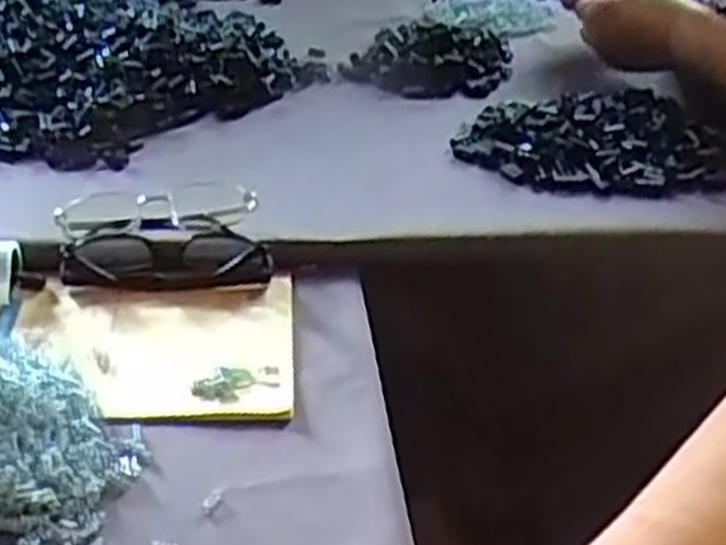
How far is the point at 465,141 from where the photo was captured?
0.825 m

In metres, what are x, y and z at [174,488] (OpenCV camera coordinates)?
(-0.094, 0.108, 0.505)

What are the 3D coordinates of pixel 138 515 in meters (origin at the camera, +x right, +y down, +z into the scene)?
(-0.108, 0.117, 0.488)

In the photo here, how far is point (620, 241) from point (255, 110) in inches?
13.00

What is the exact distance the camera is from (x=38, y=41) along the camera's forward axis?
917 millimetres

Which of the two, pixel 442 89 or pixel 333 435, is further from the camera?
pixel 442 89

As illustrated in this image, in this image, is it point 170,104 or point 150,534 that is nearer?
point 150,534

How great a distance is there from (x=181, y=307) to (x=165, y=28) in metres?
0.381

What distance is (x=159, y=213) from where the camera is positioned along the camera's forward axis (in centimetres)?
68.3

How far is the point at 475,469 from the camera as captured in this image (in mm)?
777

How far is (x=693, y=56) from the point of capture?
924mm

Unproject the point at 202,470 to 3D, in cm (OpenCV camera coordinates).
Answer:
(-8.2, 10.1, 51.5)

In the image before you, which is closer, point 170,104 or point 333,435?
point 333,435

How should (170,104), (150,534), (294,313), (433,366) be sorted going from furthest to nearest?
(170,104) → (433,366) → (294,313) → (150,534)

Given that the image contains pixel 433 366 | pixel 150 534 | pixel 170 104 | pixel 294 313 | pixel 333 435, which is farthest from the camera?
pixel 170 104

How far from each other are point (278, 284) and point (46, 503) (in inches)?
9.05

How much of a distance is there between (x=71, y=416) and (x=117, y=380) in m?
0.047

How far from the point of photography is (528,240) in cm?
71.7

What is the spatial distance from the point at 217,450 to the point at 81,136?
0.354 m

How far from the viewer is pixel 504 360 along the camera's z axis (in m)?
0.739

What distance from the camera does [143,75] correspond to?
0.853 meters

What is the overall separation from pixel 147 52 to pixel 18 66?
0.120 meters

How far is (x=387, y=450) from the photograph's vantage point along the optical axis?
0.526 m
